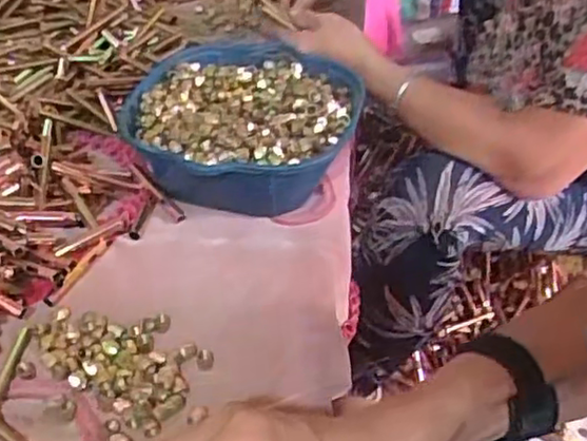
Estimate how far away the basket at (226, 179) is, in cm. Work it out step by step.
Edge pixels: (117, 119), (360, 119)
Actual size ≈ 25.4 cm
Size in the image = 360 - 117 = 243 px
Focal length ≈ 690 px
Depth = focal length × actual size / size in the image = 690 × 25.4 / 243 = 72.1 cm
